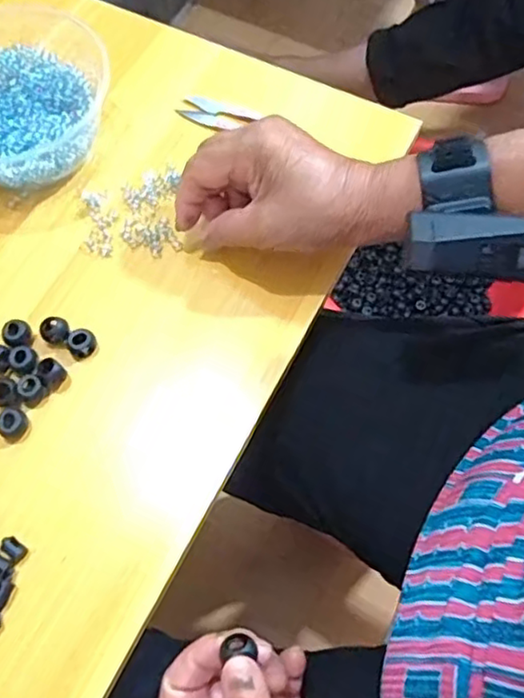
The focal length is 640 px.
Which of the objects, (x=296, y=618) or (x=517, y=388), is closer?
(x=517, y=388)

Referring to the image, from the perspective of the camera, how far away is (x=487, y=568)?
270mm

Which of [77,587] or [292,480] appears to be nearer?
[77,587]

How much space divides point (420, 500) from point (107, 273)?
248 millimetres

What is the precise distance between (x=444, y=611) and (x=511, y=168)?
0.221 metres

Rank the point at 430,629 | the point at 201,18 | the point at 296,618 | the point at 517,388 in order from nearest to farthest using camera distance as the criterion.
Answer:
the point at 430,629 < the point at 517,388 < the point at 296,618 < the point at 201,18

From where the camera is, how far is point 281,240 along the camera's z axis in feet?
1.256

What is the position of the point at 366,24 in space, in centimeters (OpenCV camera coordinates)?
(20.0, -62.2, 121.6)

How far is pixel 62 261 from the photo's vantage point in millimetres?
421

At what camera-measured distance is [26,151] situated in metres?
0.425

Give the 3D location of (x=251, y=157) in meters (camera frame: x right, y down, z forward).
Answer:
(-0.006, -0.111, 0.368)

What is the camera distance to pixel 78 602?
0.348 meters

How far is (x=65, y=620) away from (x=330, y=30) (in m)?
1.185

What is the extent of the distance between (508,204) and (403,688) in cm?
24.3

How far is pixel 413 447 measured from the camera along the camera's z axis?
1.323 ft

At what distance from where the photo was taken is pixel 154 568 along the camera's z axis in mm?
358

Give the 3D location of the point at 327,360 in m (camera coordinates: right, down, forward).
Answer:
(0.043, 0.008, 0.421)

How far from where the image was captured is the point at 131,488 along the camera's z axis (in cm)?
37.6

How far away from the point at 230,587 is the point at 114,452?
50.0cm

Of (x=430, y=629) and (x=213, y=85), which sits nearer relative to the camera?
(x=430, y=629)

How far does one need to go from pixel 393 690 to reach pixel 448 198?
247 millimetres

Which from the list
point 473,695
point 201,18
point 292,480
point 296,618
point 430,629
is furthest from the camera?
point 201,18

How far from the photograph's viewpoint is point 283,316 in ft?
1.343
